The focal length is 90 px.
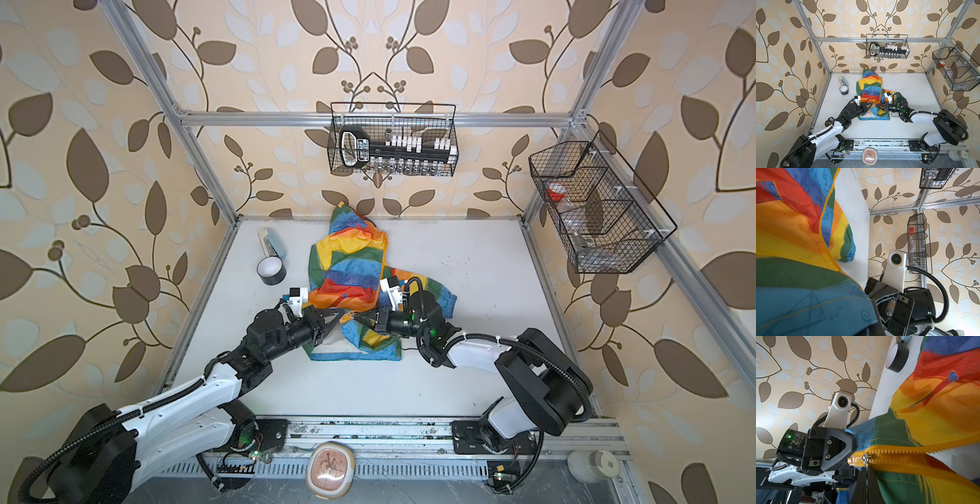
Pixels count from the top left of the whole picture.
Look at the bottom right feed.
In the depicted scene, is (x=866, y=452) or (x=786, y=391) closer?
(x=866, y=452)

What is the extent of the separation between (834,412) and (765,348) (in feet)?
1.989

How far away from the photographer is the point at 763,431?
0.560 m

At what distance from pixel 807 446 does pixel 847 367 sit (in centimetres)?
54.1

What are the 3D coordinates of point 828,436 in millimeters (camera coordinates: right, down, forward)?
(-72, 28, 171)

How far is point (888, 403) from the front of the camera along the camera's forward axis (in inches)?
16.22

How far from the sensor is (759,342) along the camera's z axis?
1.472 ft

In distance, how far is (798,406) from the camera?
1.866 ft

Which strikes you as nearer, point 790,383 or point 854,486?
point 854,486

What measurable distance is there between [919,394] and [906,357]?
208 mm

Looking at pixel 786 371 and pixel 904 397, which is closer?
pixel 904 397

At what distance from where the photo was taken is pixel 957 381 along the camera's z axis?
0.153m

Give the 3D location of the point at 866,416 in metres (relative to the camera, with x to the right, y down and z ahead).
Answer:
(-0.013, -0.026, 0.701)

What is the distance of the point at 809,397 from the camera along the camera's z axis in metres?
0.571

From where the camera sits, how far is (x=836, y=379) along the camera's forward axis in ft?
1.905

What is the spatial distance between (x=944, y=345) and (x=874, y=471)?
0.776ft

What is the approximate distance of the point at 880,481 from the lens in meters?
0.087

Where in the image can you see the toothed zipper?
(896,452)
